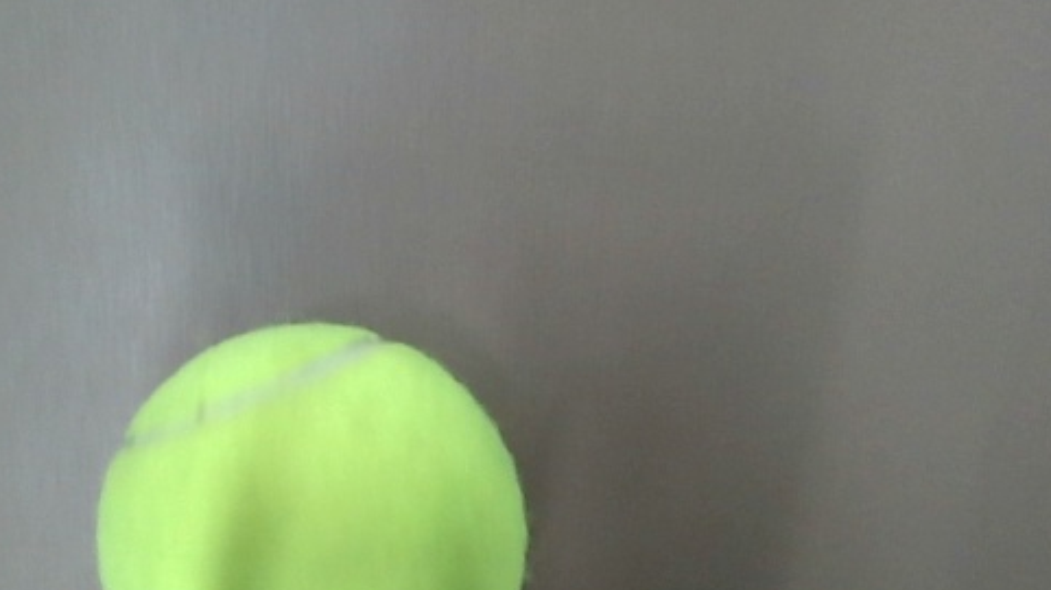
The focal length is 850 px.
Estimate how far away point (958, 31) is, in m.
0.163
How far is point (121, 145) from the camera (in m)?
0.153
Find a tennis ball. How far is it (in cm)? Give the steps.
Position in the image: (315, 521)
Opposite edges: (99, 539), (525, 539)
Apparent size = 525 - 99 = 426 px
True size ≈ 6.6 cm
Distance from the camera = focal length × true size / apparent size = 850 × 6.6 / 426 = 13.2 cm
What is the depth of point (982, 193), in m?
0.165
